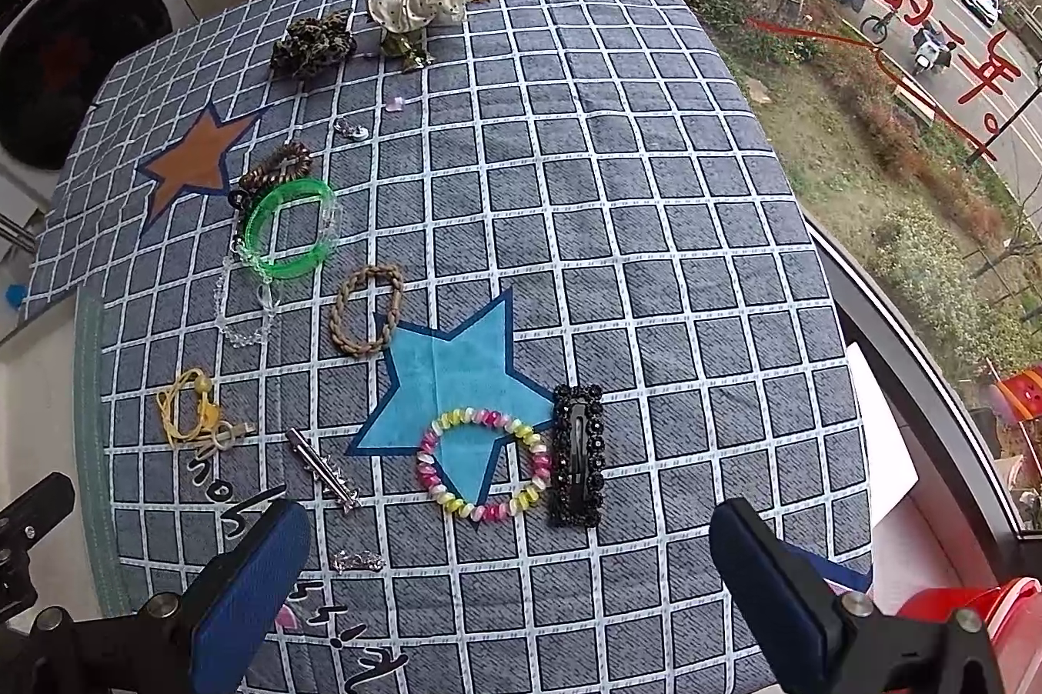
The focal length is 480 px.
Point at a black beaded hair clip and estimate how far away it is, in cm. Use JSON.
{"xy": [578, 446], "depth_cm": 26.2}
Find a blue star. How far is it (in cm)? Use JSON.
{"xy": [436, 369], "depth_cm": 28.1}
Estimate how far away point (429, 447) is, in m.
0.263
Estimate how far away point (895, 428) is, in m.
0.614
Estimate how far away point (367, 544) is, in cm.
25.7
